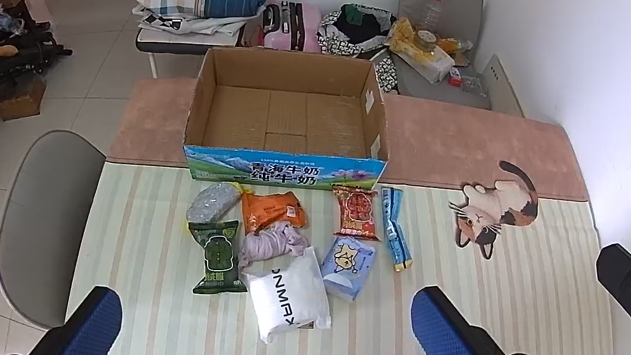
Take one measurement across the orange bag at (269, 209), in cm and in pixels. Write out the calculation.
Actual size ≈ 9.9 cm
Edge pixels: (242, 213), (300, 206)
Size in pixels = √((300 - 242)² + (213 - 206)²) = 58 px
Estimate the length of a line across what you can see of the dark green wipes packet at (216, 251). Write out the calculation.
Actual size ≈ 11.4 cm
Edge pixels: (214, 222), (219, 292)
Size in pixels = √((219 - 214)² + (292 - 222)²) = 70 px
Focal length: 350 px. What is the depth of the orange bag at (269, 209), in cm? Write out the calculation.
Distance = focal length × actual size / size in pixels = 350 × 9.9 / 58 = 59.7 cm
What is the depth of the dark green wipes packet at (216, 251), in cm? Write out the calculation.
Distance = focal length × actual size / size in pixels = 350 × 11.4 / 70 = 57.0 cm
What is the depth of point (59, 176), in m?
0.570
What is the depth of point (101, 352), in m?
0.094
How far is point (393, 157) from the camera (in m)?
0.680
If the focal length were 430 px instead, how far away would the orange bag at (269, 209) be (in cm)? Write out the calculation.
Distance = focal length × actual size / size in pixels = 430 × 9.9 / 58 = 73.4 cm
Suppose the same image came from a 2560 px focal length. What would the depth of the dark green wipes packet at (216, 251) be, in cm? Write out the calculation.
Distance = focal length × actual size / size in pixels = 2560 × 11.4 / 70 = 416.9 cm
